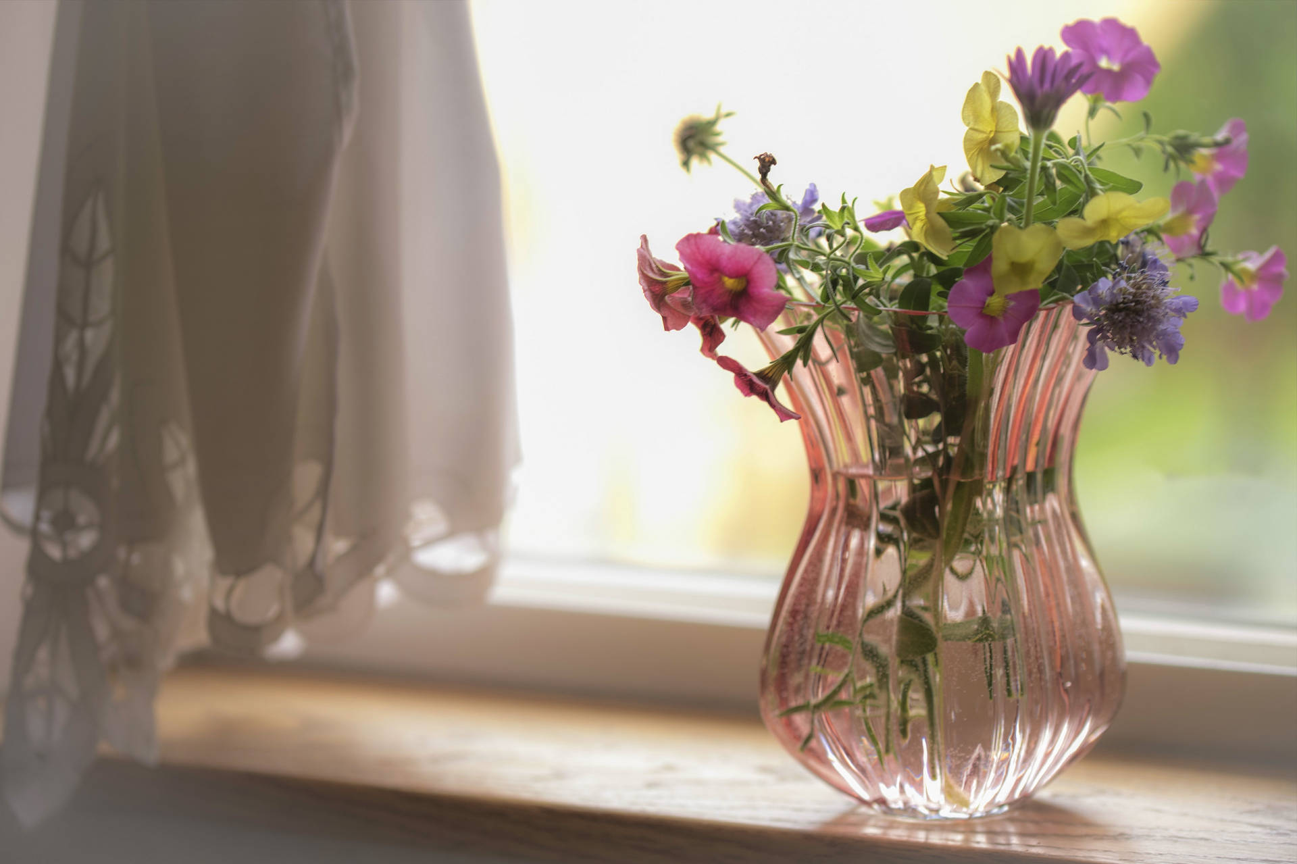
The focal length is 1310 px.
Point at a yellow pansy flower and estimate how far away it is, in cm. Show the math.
Location: (1110, 219)
Edge pixels: (1058, 235), (1168, 201)
Apparent size = √((1168 - 1058)² + (235 - 201)²) = 115 px
True size ≈ 3.2 cm
Distance from the camera = focal length × true size / apparent size = 1310 × 3.2 / 115 = 36.5 cm
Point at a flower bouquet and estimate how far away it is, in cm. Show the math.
Location: (956, 421)
Edge pixels: (885, 810), (1021, 51)
Apparent size = √((1021 - 885)² + (810 - 51)²) = 771 px
True size ≈ 24.0 cm
Distance from the camera = focal length × true size / apparent size = 1310 × 24.0 / 771 = 40.8 cm
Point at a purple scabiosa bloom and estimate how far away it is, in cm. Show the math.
Location: (1134, 309)
Edge pixels: (1106, 367), (1154, 250)
Apparent size = √((1154 - 1106)² + (367 - 250)²) = 126 px
True size ≈ 3.6 cm
Distance from the camera = focal length × true size / apparent size = 1310 × 3.6 / 126 = 37.4 cm
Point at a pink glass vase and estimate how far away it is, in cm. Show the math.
Location: (940, 572)
Edge pixels: (937, 814), (944, 323)
Apparent size = √((944 - 937)² + (814 - 323)²) = 491 px
True size ≈ 15.5 cm
Distance from the camera = focal length × true size / apparent size = 1310 × 15.5 / 491 = 41.4 cm
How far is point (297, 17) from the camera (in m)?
0.436
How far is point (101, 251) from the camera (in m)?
0.459
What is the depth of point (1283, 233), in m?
0.510
